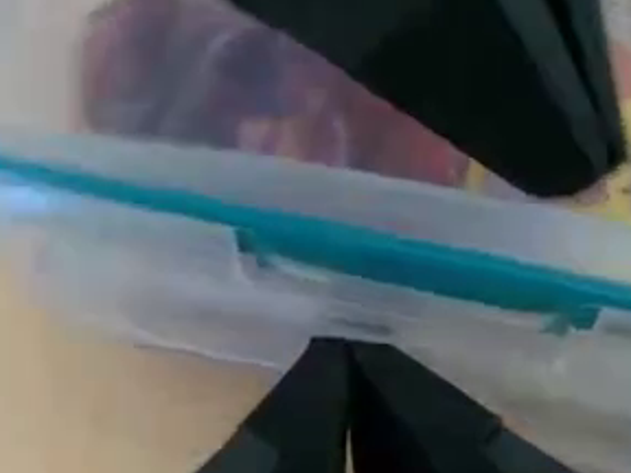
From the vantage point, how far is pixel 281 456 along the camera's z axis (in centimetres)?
6.6

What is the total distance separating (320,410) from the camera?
76 millimetres

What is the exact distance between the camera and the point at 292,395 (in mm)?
80

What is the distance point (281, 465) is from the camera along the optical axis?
64mm

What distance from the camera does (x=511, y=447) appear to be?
0.069 meters

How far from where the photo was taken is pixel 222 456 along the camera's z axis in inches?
2.59

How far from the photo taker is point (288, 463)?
0.064 meters

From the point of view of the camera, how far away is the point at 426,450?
0.230 feet

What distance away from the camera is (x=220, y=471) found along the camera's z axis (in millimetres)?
63
